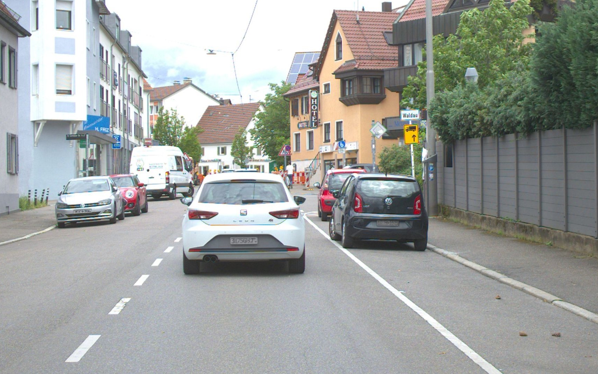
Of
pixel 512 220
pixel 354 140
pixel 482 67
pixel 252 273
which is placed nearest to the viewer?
pixel 252 273

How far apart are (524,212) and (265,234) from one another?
34.3 feet

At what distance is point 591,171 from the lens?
20.1 m

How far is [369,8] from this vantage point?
78.9 meters

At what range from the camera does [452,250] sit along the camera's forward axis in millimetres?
22233

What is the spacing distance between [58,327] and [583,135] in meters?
11.6

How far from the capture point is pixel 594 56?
18266 millimetres

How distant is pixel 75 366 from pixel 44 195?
38.5m

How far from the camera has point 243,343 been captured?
409 inches

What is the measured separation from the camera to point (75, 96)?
57.1 m

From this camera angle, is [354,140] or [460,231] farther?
[354,140]

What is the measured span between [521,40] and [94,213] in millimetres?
15147

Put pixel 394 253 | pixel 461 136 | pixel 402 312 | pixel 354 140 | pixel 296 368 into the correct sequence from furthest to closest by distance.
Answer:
pixel 354 140 → pixel 461 136 → pixel 394 253 → pixel 402 312 → pixel 296 368

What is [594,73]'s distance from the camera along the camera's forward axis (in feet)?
60.4

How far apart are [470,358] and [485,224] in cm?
1900

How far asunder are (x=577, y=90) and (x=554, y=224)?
384 centimetres

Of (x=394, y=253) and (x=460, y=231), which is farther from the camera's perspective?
(x=460, y=231)

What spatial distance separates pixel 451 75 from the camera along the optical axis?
128 feet

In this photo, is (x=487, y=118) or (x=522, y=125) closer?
(x=522, y=125)

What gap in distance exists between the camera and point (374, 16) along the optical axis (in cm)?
7915

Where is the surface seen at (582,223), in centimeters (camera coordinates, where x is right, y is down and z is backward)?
(491, 63, -2063)

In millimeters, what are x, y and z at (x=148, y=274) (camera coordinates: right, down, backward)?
(-2181, 1254, -17236)

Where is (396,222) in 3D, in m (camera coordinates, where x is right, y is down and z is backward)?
(1.85, 0.67, -22.40)
